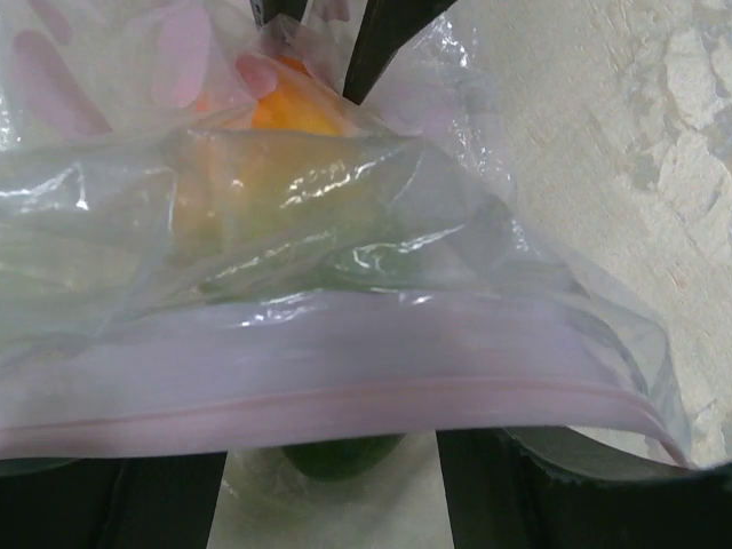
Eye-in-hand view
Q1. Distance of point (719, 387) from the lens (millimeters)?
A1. Depth: 194 millimetres.

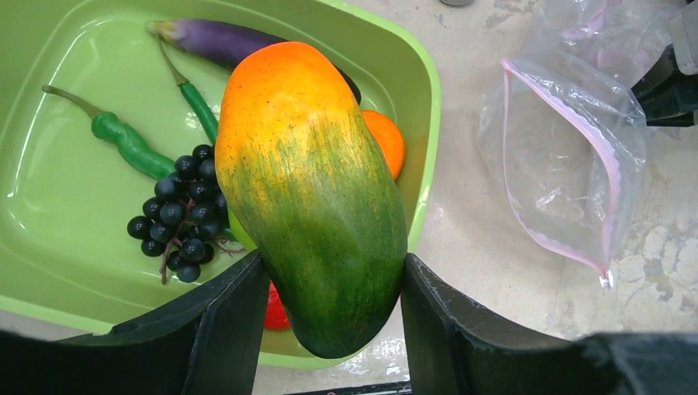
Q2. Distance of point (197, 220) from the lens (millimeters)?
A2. Depth: 271 millimetres.

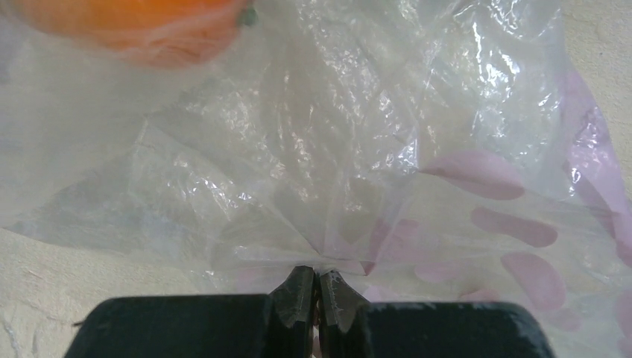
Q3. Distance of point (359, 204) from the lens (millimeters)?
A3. Depth: 167 millimetres.

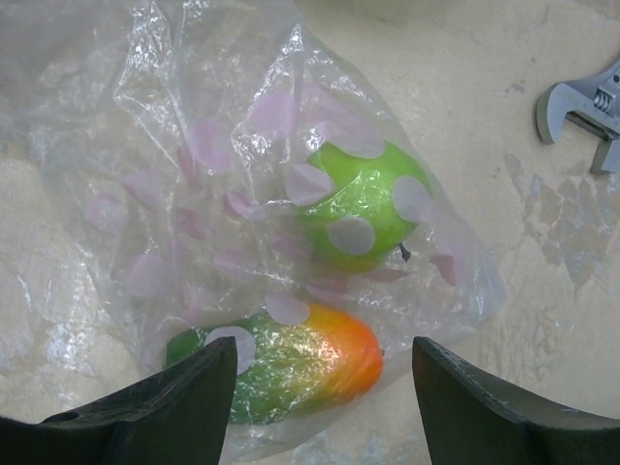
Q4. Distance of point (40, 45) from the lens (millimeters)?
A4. Depth: 272 millimetres.

